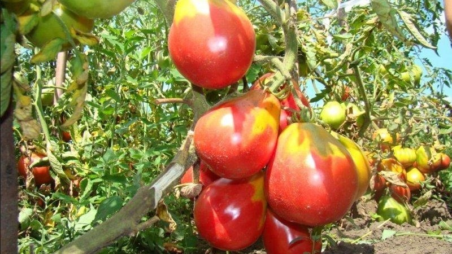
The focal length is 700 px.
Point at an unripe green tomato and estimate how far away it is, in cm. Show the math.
Position in the image: (392, 210)
Endpoints: (378, 202), (411, 221)
Apparent size = sqrt((411 - 378)^2 + (221 - 202)^2) = 38 px
Real size: about 6.5 cm
Depth = focal length * real size / apparent size = 700 * 6.5 / 38 = 119.7 cm
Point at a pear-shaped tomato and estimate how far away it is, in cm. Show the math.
Position in the image: (310, 176)
Endpoints: (298, 122), (320, 224)
Apparent size = sqrt((320 - 298)^2 + (224 - 122)^2) = 104 px
Real size: about 9.0 cm
Depth = focal length * real size / apparent size = 700 * 9.0 / 104 = 60.6 cm
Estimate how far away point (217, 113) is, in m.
0.612
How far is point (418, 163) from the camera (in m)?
1.441
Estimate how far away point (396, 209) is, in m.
1.195
